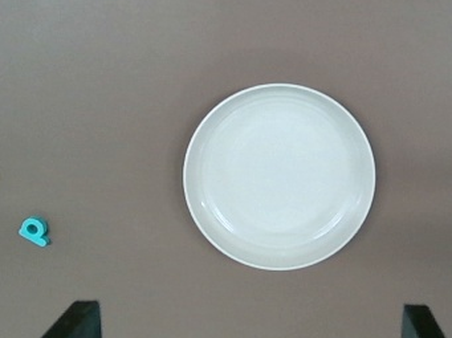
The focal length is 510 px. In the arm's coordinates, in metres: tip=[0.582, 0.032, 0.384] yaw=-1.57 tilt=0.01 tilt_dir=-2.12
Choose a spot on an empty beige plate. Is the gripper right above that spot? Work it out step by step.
Empty beige plate: at (277, 176)
Going straight down, the gripper lands at: (272, 141)
Offset right in the image: about 0.005 m
Offset up in the image: about -0.038 m
Image right, in the arm's axes = (cos(yaw), sin(yaw)) = (cos(-1.57), sin(-1.57)) = (0.001, -1.000)
Image up, in the arm's axes = (-sin(yaw), cos(yaw)) = (1.000, 0.001)
Move = offset right * image right + offset up * image up = 0.005 * (0.001, -1.000) + (-0.038) * (1.000, 0.001) = (-0.038, -0.005) m
Target = tip + move = (0.582, 0.032) + (-0.038, -0.005) = (0.544, 0.027) m
Distance to move = sqrt((-0.038)^2 + (-0.005)^2) = 0.038 m
Lined up (within 0.02 m)? 0.038 >= 0.02, so no
